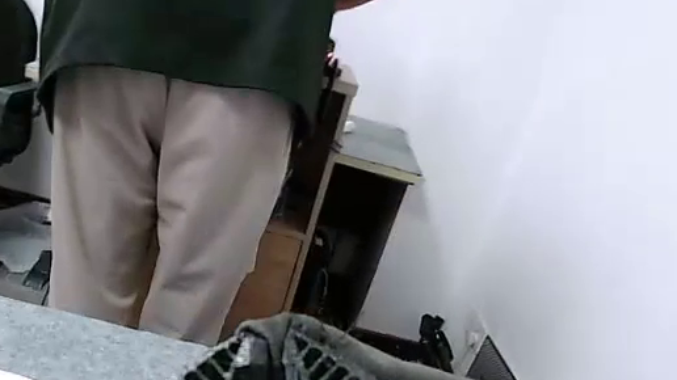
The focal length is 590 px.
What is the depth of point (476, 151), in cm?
155.9
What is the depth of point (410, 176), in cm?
140.1
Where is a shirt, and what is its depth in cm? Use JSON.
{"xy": [226, 9], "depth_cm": 76.9}
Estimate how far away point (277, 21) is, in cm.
77.6
